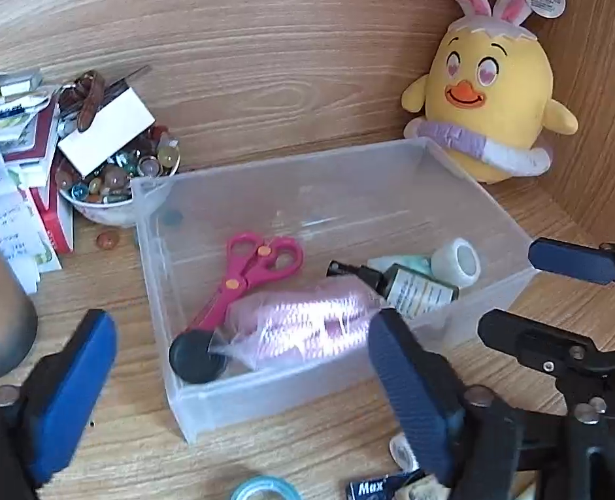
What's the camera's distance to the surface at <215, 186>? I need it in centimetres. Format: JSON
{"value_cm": 28.3}
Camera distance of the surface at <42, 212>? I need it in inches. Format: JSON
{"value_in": 9.8}
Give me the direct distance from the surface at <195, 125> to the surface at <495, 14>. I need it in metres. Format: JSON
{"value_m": 0.350}
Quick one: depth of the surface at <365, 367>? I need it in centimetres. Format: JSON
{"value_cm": 23.5}
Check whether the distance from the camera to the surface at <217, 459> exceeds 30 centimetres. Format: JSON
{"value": false}
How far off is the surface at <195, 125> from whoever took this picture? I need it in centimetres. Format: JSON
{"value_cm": 37.2}
